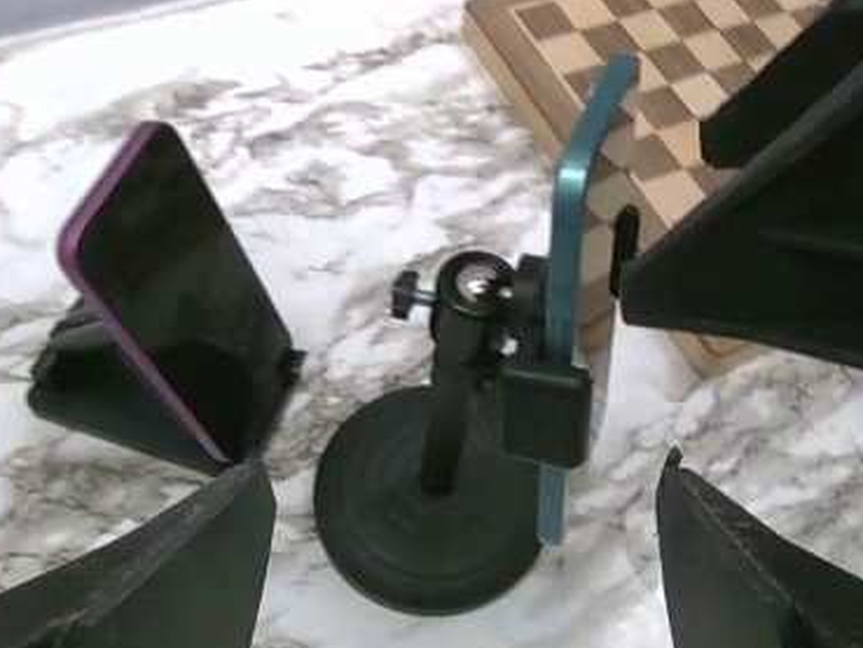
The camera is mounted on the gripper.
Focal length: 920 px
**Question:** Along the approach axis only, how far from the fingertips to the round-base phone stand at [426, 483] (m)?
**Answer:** 0.142

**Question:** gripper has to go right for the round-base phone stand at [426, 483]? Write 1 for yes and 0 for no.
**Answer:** 0

